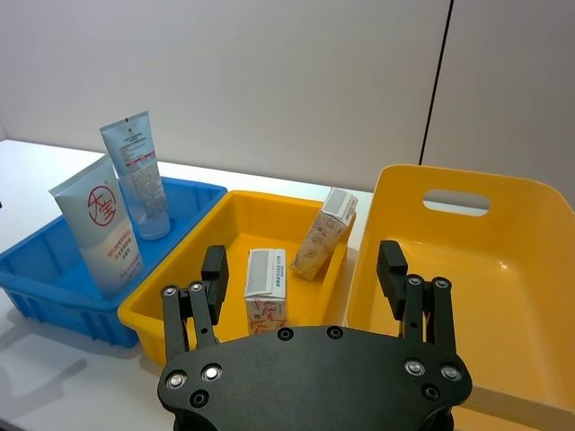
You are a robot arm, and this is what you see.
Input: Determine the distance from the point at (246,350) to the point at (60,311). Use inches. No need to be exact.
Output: approx. 13 inches
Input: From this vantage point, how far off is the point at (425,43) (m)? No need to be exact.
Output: approx. 0.44 metres
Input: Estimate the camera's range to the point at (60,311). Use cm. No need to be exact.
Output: approx. 36 centimetres
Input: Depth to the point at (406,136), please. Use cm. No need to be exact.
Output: approx. 52 centimetres
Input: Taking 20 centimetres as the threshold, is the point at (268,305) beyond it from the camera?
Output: yes
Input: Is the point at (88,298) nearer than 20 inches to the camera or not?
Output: yes
